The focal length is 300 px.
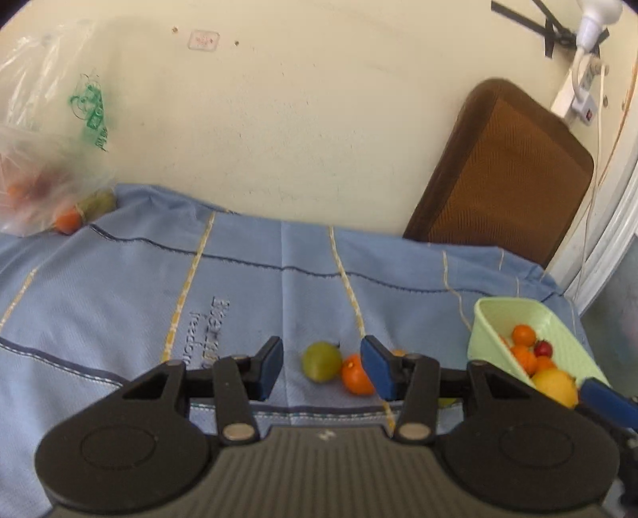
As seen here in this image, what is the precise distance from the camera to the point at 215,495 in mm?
40

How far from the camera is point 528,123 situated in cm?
30.7

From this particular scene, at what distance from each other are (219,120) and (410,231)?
29.7 centimetres

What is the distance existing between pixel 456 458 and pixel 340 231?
360 millimetres

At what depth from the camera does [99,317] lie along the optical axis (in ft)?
0.57

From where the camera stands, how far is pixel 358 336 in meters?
0.25

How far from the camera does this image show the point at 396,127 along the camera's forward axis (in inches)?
13.05

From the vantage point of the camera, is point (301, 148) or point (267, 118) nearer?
point (267, 118)

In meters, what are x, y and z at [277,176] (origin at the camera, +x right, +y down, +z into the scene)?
(-0.061, -0.122, 0.354)

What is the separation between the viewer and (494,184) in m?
0.38

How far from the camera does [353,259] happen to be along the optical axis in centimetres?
35.9

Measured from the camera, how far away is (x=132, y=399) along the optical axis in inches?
2.66

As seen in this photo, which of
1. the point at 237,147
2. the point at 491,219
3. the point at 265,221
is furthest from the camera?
the point at 491,219

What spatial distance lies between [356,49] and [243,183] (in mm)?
216

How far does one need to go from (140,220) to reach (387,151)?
312 mm

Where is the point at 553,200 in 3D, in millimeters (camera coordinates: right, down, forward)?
(410, -133, 409)

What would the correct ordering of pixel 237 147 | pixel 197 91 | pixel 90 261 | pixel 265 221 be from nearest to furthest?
1. pixel 90 261
2. pixel 197 91
3. pixel 237 147
4. pixel 265 221

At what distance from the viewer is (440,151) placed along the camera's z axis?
35.5 centimetres

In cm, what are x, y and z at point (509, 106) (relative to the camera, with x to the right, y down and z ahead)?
(24.3, -22.2, 29.2)

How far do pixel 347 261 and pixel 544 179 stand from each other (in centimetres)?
36.7

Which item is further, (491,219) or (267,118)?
(491,219)

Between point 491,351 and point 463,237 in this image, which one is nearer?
point 491,351

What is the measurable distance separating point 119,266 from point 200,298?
3.52 inches
